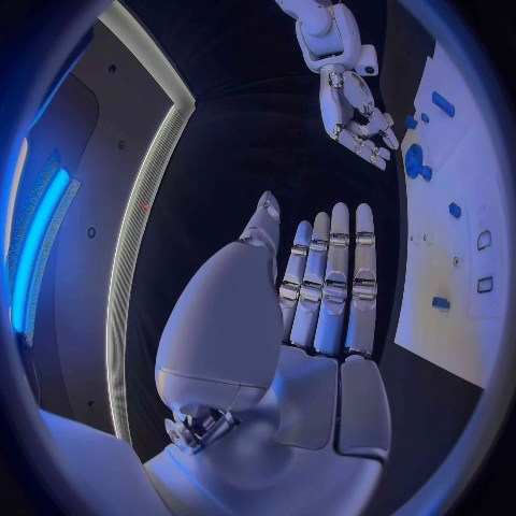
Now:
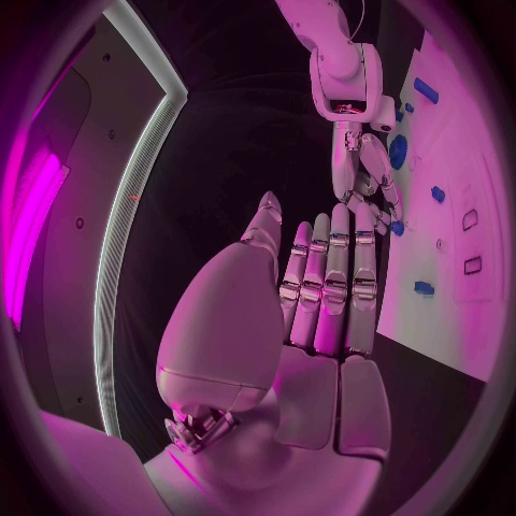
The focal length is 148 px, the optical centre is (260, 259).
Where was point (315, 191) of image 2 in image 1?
[328, 198]
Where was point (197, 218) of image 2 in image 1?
[209, 227]
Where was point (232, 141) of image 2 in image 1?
[242, 148]
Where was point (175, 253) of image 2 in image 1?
[188, 262]
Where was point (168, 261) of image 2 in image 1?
[181, 270]
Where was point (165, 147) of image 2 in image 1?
[174, 156]
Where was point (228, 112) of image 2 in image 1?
[237, 119]
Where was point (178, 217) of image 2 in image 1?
[191, 226]
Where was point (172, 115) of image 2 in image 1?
[181, 124]
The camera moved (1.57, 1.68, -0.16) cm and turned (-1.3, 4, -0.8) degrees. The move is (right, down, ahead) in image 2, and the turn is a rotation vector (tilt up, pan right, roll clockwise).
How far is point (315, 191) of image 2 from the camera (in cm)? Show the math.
Match in image 1: (328, 198)
Lens distortion: too large to triangulate
Estimated depth ≈ 61.0 cm
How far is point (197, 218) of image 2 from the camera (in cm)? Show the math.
Match in image 1: (209, 227)
Lens distortion: too large to triangulate
Estimated depth ≈ 74.0 cm
